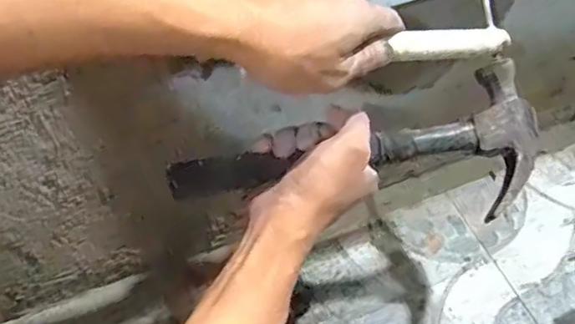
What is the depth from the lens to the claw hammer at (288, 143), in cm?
44.7
